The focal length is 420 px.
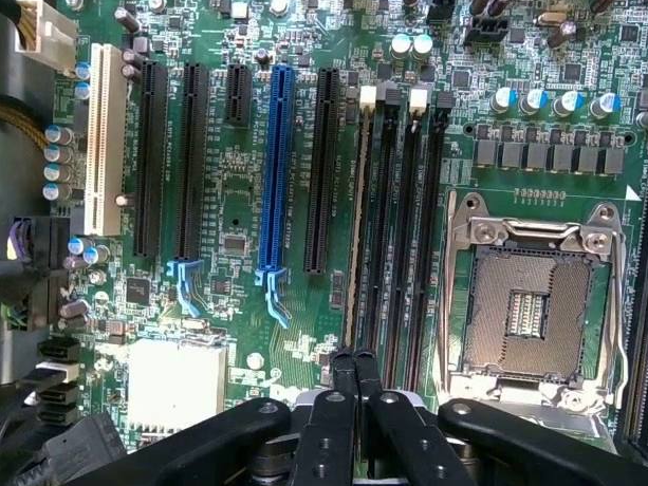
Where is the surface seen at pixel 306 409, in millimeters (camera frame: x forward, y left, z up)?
(110, 5, -44)

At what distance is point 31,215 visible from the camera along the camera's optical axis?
0.654 ft

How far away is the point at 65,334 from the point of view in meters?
0.21

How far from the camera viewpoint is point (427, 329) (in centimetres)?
18.8

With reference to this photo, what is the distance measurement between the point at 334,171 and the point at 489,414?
0.12m

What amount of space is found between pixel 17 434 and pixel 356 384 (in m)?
0.17

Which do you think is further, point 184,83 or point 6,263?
point 184,83

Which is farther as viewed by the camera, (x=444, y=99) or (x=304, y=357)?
(x=304, y=357)

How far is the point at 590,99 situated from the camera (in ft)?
0.58

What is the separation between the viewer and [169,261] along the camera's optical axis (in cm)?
18.8

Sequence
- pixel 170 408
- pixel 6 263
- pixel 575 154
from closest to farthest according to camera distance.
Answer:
pixel 6 263
pixel 575 154
pixel 170 408

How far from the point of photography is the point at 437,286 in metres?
0.19

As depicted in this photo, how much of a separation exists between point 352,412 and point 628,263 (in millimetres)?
150

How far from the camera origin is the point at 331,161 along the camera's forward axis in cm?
18.7

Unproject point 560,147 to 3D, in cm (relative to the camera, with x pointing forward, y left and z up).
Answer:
(17.4, -9.9, 4.0)

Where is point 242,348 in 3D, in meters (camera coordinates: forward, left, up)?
(0.200, 0.039, -0.051)

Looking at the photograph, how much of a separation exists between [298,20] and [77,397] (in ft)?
0.71

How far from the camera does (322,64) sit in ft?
0.62

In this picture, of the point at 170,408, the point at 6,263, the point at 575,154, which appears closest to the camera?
the point at 6,263

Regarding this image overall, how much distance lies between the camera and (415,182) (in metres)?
0.18

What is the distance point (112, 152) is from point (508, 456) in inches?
7.57

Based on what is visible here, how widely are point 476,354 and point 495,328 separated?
15 millimetres

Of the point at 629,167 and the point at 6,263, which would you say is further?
the point at 629,167
